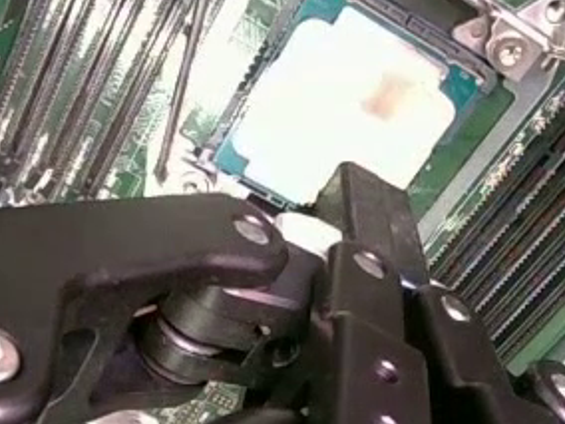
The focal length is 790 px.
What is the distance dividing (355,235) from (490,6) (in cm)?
7.5

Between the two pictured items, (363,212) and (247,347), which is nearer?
(247,347)

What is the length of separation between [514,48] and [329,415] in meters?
0.127

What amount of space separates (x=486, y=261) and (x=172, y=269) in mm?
133

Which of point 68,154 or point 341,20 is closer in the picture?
point 341,20

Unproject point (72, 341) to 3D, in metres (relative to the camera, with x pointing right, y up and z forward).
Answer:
(-0.026, -0.016, 0.096)

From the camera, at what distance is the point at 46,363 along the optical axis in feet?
0.239

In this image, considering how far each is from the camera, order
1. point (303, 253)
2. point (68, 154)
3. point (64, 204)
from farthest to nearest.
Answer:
point (68, 154) > point (303, 253) > point (64, 204)

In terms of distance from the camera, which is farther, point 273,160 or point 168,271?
point 273,160

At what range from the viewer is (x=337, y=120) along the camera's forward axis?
0.621 ft

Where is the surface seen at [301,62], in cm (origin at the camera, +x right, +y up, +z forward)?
(0.4, 3.4, 18.3)

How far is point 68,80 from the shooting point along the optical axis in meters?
0.195

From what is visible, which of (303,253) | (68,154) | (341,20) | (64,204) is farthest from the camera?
(68,154)

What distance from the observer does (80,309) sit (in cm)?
8.9

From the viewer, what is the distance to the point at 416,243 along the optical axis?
14.5cm

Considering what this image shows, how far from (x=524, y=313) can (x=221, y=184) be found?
0.302 ft

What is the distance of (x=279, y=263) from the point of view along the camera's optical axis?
0.113 metres

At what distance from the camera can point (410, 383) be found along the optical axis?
0.092 meters

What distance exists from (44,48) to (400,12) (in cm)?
8.4

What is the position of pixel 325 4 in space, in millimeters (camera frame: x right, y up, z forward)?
(10, 46, 179)

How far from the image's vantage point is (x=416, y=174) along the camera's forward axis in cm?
20.2

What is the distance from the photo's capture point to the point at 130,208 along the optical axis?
4.10 inches

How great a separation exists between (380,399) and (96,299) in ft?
0.112
